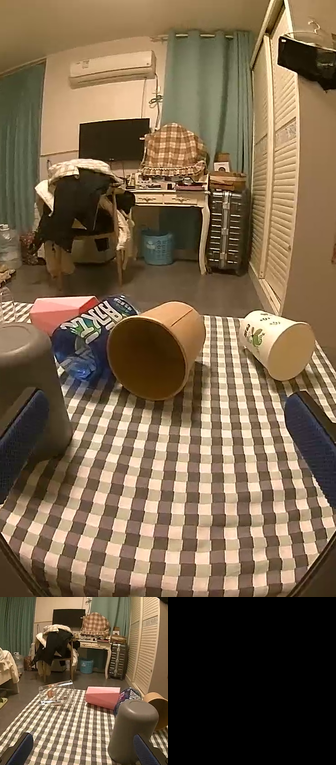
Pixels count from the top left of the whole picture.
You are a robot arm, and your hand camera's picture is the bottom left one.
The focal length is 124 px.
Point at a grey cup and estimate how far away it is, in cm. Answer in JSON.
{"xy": [132, 730], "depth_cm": 16.3}
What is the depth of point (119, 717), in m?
0.179
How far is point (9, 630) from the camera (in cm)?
263.7
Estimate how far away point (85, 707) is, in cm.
36.3
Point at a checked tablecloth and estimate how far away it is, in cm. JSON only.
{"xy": [71, 742], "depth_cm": 23.6}
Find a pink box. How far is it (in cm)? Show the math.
Position in the image: (102, 698)
Opposite edges: (99, 706), (104, 686)
Apparent span = sqrt((104 - 99)**2 + (706 - 686)**2) = 21 px
True span ~ 5.9 cm
Distance = focal length * true span / apparent span = 124 * 5.9 / 21 = 34.8 cm
